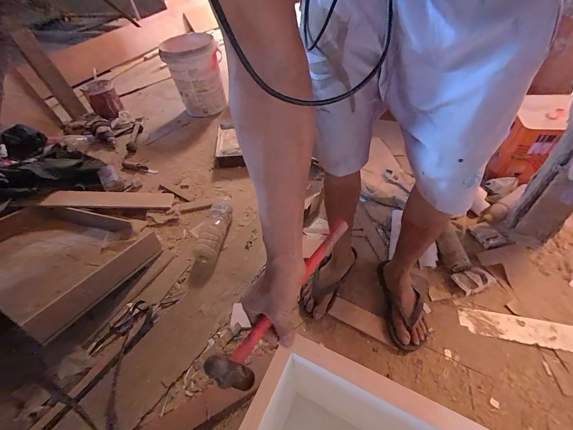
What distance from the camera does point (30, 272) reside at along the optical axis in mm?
894

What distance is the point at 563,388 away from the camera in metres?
0.661

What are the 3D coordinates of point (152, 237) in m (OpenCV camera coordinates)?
(-0.507, 0.084, 1.004)

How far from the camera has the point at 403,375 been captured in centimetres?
69.4

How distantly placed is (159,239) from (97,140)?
880 mm

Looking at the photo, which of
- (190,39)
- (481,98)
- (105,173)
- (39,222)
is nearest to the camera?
(481,98)

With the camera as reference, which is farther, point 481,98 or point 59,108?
point 59,108

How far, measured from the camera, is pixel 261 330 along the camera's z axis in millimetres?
386

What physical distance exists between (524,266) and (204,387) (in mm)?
1051

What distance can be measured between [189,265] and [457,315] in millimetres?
891

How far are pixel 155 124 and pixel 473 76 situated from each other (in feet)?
5.583

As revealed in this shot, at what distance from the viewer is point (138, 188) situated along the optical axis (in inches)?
49.58

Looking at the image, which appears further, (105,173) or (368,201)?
(105,173)

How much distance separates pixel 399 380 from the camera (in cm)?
69.0

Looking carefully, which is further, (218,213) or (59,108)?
(59,108)

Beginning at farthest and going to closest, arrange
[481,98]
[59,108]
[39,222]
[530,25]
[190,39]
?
[59,108], [190,39], [39,222], [481,98], [530,25]

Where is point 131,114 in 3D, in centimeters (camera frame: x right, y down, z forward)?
(-101.4, -65.6, 173.5)

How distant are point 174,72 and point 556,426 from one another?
1.961m

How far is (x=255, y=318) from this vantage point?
15.63 inches

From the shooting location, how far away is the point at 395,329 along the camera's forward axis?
735mm

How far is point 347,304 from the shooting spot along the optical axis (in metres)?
0.846

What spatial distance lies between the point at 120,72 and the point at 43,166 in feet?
4.443

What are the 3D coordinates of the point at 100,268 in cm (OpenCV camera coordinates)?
(-58.3, 16.9, 83.2)
